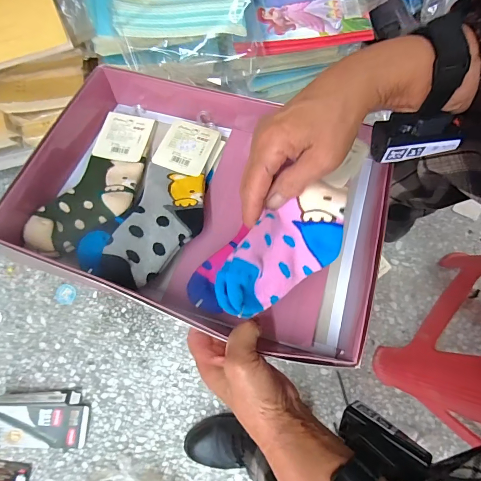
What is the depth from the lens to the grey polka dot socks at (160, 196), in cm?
37.8
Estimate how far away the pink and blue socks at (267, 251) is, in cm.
27.4
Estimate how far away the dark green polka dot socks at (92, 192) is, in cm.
39.6
